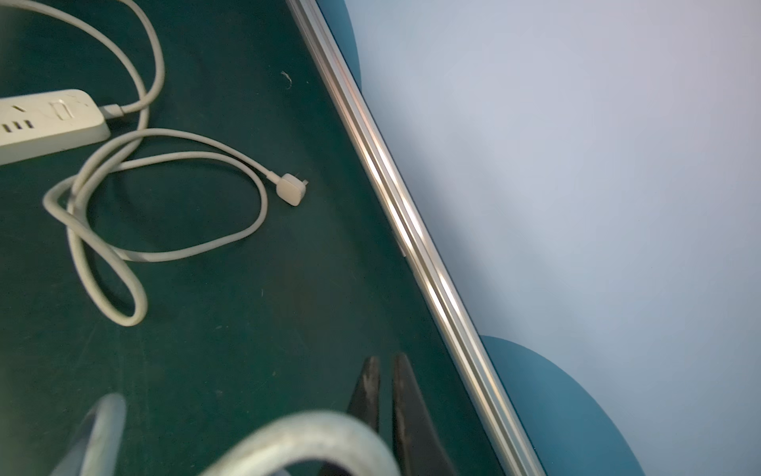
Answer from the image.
**How big is the gap between the gripper tips and the plug at 291,189 (cm)?**
29.7 centimetres

